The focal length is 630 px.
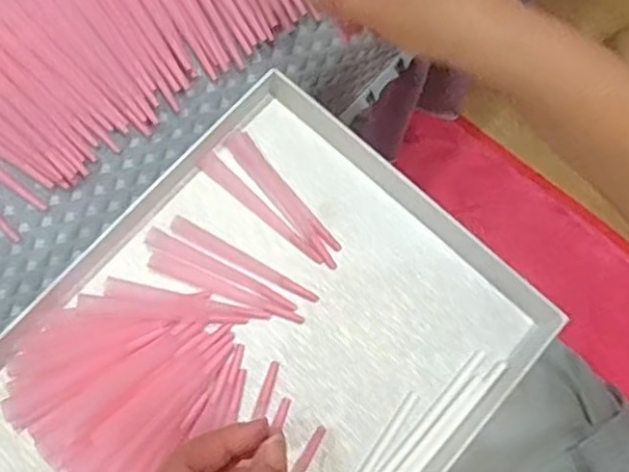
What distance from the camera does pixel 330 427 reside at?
40.7cm

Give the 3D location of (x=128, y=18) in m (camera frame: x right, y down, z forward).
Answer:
(-0.139, -0.163, 0.458)

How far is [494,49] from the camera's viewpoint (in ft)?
1.156

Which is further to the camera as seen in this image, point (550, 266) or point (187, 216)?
point (550, 266)

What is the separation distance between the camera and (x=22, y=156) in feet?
1.397

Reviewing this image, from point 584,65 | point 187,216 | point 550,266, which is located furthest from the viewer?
point 550,266

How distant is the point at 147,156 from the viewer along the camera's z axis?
1.496 ft

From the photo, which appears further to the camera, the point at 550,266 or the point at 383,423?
the point at 550,266

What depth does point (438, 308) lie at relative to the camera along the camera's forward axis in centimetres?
43.5

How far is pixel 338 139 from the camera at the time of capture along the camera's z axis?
0.451m

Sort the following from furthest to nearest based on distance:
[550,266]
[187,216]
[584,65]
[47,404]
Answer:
[550,266]
[187,216]
[47,404]
[584,65]

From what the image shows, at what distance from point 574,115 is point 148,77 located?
28.3 centimetres

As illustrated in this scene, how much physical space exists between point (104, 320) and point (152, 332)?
0.032 metres

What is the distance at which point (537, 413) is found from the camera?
1.420 feet

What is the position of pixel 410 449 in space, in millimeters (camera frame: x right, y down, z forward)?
(60, 135, 412)

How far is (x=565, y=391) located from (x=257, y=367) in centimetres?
21.1

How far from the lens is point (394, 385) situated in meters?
0.419

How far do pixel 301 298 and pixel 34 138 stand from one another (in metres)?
0.221

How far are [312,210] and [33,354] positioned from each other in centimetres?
20.7

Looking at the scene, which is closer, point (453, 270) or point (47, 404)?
point (47, 404)

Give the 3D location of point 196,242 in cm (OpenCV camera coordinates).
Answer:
(-7.9, 0.4, 41.8)

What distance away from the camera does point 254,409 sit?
398 millimetres

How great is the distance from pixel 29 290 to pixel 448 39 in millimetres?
313
